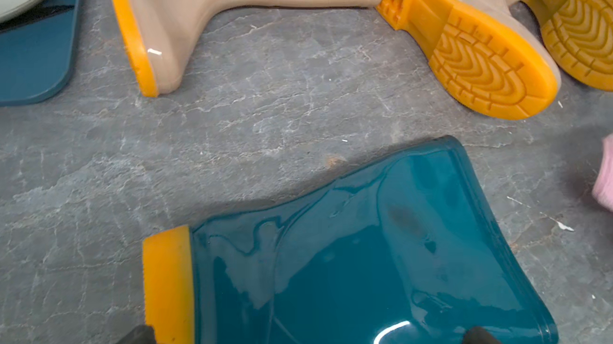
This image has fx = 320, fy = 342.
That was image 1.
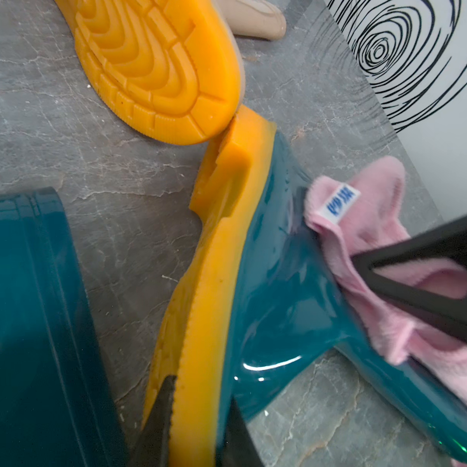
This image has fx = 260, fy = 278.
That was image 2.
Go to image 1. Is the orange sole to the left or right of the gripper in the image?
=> right
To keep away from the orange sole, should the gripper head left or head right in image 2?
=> right
